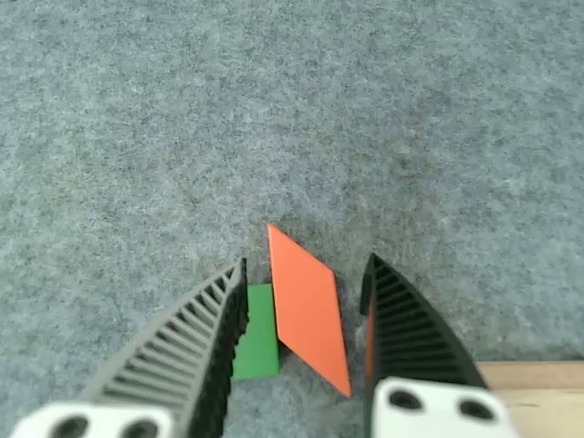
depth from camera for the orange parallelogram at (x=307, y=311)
163 millimetres

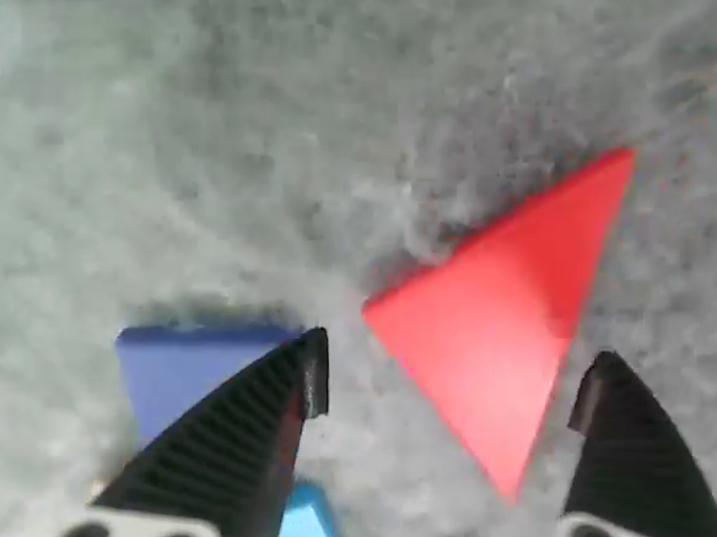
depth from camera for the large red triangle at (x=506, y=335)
135 millimetres

